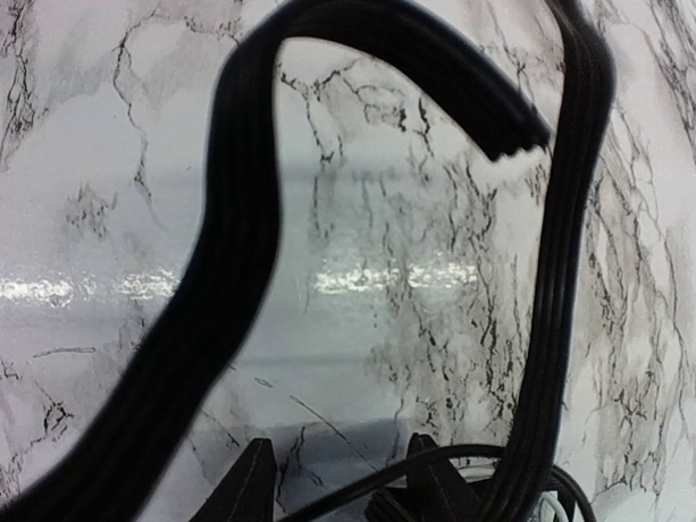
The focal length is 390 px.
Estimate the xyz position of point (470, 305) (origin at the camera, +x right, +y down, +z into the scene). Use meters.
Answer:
(0.034, 0.012, 0.105)

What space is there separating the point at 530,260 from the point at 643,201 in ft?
0.205

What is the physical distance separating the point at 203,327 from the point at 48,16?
11.7 centimetres

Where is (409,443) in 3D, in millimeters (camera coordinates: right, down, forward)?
(17, 50, 99)

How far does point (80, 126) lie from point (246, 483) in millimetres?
102

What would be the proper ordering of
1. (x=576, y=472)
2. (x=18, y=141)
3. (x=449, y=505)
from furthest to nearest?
1. (x=576, y=472)
2. (x=18, y=141)
3. (x=449, y=505)

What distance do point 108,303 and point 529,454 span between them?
0.138m

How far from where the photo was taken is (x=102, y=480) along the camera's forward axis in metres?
0.086

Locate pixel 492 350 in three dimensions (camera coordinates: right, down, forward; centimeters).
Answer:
(4.2, 2.6, 10.6)

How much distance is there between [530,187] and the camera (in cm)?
10.9

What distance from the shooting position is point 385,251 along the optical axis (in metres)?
0.101

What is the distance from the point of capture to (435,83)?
0.348 ft

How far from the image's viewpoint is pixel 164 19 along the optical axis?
0.092 m

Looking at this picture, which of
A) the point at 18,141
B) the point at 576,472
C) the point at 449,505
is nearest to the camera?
the point at 449,505

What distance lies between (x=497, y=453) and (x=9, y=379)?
5.95 inches

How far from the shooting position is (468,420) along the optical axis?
4.11 inches

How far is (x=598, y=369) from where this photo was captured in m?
0.113

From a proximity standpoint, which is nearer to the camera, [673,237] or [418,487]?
[418,487]

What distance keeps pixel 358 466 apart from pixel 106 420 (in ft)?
0.235

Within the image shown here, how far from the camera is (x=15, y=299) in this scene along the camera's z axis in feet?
0.274

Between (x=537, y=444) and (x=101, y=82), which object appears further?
(x=537, y=444)

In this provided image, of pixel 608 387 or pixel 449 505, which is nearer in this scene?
pixel 449 505

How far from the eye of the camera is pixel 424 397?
0.102 meters
